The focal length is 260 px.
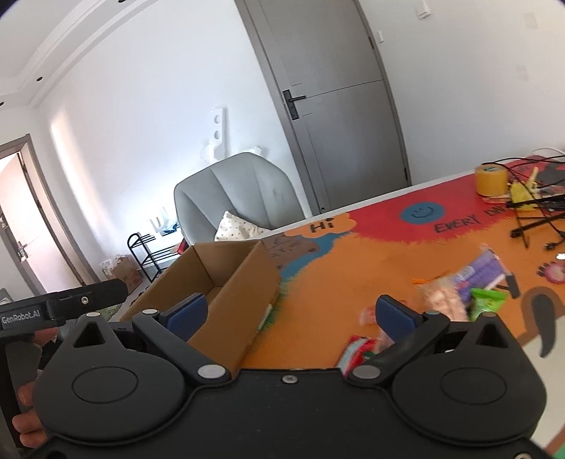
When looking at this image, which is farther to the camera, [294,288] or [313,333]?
[294,288]

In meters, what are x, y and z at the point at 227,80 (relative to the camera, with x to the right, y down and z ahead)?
(-0.461, -1.131, 1.687)

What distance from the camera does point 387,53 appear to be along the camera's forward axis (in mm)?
1438

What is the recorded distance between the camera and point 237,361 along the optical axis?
0.296m

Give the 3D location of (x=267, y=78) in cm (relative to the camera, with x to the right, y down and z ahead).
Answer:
(-16.5, -112.4, 169.1)

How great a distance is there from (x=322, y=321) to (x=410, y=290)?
0.128 meters

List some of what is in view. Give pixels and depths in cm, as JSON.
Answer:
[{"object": "green packet", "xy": [487, 300], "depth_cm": 22.5}, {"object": "red-and-green packet", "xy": [357, 350], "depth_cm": 25.7}, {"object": "yellow tape roll", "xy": [491, 180], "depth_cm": 42.2}, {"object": "pale packet", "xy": [441, 298], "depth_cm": 23.9}, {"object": "open cardboard box", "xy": [247, 282], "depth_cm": 33.8}, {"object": "purple packet", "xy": [484, 270], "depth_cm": 26.1}]

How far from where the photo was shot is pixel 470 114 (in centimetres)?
88.9

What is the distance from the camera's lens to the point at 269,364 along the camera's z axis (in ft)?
0.999

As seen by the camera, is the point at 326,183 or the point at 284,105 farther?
the point at 326,183

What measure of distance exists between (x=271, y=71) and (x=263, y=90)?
0.515ft

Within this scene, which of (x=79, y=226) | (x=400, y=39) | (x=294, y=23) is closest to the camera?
(x=400, y=39)

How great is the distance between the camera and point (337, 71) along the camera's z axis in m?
1.665

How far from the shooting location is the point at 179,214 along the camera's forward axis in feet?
2.892

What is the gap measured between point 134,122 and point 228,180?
4.858 feet

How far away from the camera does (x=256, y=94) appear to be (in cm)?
174.2

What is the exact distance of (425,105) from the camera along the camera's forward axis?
50.46 inches

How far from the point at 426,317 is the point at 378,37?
206.8 centimetres
